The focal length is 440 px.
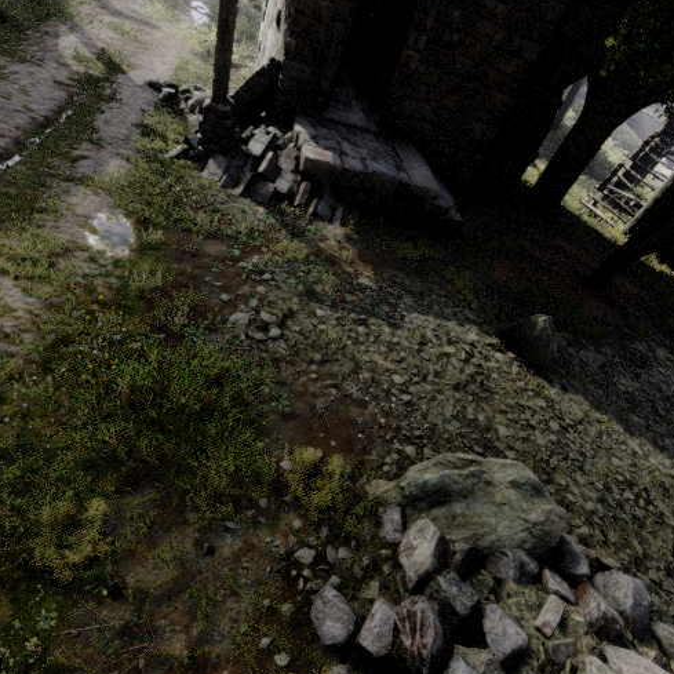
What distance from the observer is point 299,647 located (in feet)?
12.4

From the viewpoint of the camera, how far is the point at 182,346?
20.0ft

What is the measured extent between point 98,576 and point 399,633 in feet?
8.48

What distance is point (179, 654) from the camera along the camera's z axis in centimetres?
356

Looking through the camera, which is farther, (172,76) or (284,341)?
(172,76)

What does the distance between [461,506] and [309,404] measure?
7.61 ft

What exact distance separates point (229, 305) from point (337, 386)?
2134 millimetres

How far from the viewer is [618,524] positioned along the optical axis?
237 inches

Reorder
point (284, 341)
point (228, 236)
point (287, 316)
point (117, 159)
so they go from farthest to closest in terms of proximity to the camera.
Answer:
point (117, 159)
point (228, 236)
point (287, 316)
point (284, 341)

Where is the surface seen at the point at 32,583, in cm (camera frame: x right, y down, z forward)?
(-242, 199, 366)

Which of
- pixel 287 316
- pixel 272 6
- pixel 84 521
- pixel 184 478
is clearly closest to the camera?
pixel 84 521

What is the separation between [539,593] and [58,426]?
5.26 meters

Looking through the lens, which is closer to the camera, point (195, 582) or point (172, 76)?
point (195, 582)

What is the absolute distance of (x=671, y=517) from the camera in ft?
21.4

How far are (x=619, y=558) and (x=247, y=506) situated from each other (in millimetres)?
5020

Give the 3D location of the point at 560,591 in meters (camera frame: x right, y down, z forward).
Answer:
(2.33, 2.66, 4.28)

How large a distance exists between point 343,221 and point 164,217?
12.7ft

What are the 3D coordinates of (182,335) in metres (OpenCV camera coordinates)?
(-2.07, 0.00, 6.23)

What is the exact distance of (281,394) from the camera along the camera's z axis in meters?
5.86

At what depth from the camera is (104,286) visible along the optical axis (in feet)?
21.1

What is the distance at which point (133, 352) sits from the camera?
5638mm

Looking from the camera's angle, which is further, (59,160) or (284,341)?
(59,160)

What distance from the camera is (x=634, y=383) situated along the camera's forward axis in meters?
9.30
